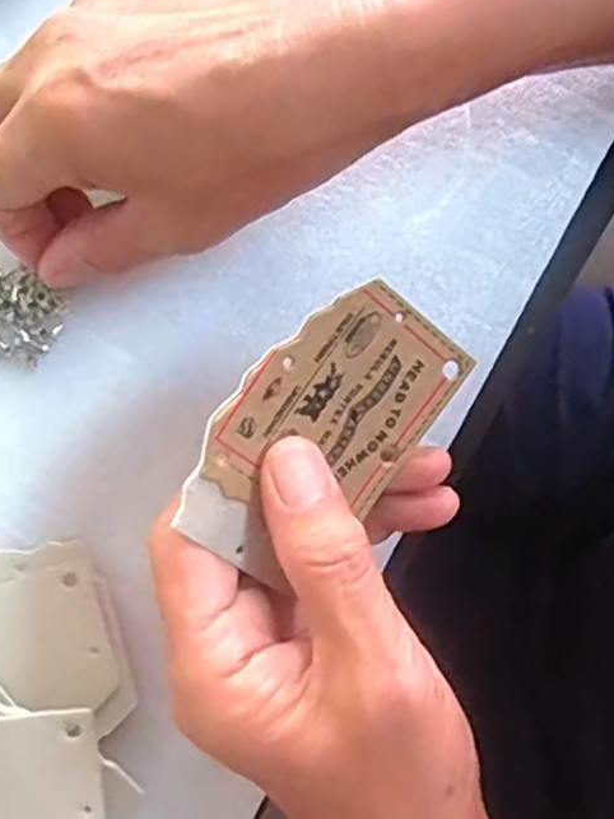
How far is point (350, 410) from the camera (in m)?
0.214
